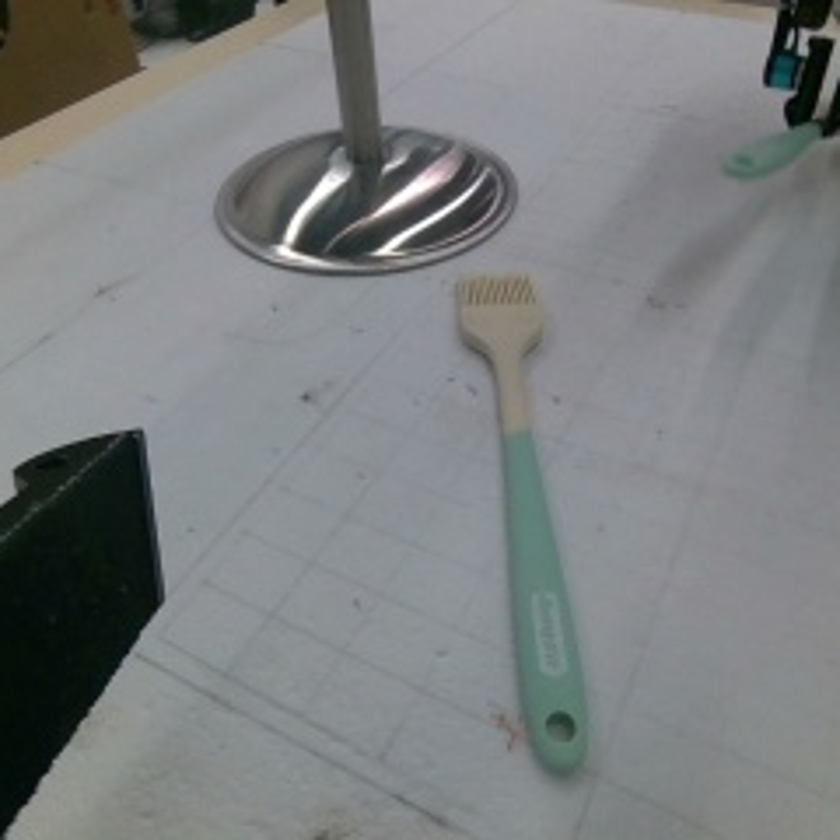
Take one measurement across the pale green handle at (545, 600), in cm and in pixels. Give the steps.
True size: about 1.5 cm
Edge pixels: (513, 605), (568, 598)
Size in the image = sqrt((568 - 513)^2 + (605 - 598)^2) = 55 px
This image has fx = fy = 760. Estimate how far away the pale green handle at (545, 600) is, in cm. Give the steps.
Depth = focal length * true size / size in the image = 760 * 1.5 / 55 = 20.7 cm
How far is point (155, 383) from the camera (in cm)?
28.1
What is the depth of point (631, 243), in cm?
34.4
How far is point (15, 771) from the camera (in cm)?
6.7
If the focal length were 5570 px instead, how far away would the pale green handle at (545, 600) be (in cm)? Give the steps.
Depth = focal length * true size / size in the image = 5570 * 1.5 / 55 = 151.9 cm
